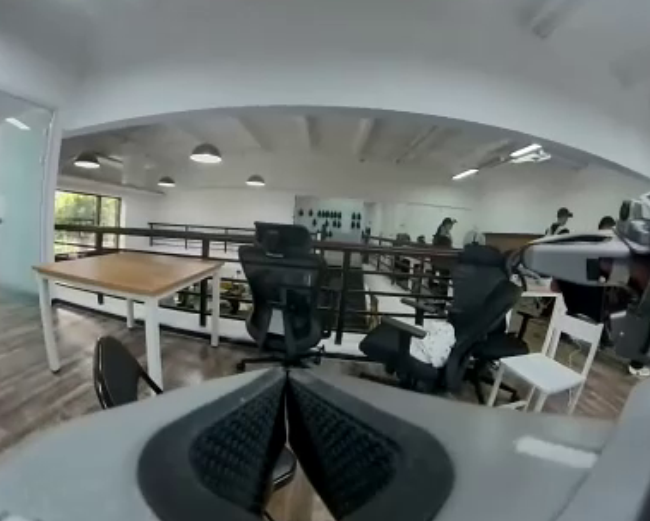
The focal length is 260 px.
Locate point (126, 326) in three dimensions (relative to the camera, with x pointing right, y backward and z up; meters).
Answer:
(-1.981, -2.126, -0.712)

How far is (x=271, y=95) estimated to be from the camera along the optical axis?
1998mm

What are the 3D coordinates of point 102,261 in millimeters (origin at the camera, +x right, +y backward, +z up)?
(-1637, -1495, -32)

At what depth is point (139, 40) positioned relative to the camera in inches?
74.42

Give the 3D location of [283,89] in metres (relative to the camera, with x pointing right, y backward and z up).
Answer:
(-0.329, -1.992, 1.515)

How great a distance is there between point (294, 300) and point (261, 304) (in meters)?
0.224

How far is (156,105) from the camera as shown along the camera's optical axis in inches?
78.86

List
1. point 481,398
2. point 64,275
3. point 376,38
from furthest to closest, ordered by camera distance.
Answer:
point 376,38 → point 481,398 → point 64,275

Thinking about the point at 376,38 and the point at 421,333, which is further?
the point at 376,38

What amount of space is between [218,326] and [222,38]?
2834mm

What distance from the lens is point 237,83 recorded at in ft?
6.508

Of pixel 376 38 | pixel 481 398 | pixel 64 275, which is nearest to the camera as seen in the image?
pixel 64 275

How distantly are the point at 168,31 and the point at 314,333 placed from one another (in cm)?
338.4

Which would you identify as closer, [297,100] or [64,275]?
[64,275]

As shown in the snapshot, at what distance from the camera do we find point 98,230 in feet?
7.313

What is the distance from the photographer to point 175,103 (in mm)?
2003

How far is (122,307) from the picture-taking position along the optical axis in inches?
93.74

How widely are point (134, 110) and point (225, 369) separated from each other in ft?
8.962

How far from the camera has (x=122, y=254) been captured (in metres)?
1.893

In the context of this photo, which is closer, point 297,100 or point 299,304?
point 299,304

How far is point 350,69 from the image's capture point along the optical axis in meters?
1.963

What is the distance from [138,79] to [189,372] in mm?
3015

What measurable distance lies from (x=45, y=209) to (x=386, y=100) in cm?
391.6
